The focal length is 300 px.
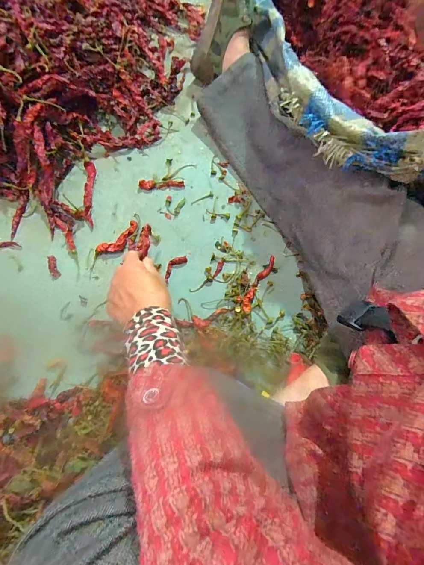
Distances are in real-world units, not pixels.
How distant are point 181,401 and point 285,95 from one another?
0.40 m

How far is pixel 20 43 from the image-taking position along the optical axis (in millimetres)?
471

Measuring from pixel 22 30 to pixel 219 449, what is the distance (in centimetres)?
64.9

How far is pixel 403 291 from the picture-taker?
1.107 feet

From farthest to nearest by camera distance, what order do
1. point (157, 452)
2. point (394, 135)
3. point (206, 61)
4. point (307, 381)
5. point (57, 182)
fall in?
point (206, 61), point (57, 182), point (307, 381), point (394, 135), point (157, 452)

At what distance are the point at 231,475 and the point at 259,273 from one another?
0.31 m

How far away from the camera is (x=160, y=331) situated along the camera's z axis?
295 mm

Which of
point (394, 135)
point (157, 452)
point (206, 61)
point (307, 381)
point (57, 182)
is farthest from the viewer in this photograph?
point (206, 61)

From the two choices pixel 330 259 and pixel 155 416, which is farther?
pixel 330 259

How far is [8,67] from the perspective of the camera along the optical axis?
1.486ft

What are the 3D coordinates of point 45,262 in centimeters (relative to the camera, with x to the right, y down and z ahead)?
(-26.0, -3.1, 47.5)

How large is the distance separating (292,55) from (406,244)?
11.46 inches

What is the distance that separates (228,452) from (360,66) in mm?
649

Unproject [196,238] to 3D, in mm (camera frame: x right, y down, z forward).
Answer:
(-26, -72, 498)

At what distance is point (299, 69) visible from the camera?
15.49 inches

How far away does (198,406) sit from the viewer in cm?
24.5

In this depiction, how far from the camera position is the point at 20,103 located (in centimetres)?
46.1

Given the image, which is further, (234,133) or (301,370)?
(234,133)

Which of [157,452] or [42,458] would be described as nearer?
[157,452]

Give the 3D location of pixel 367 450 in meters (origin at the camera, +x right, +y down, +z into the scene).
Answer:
(0.104, 0.113, 0.204)

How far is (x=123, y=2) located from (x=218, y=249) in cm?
59.6

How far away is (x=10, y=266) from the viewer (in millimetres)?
469

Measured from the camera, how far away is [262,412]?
34.9cm
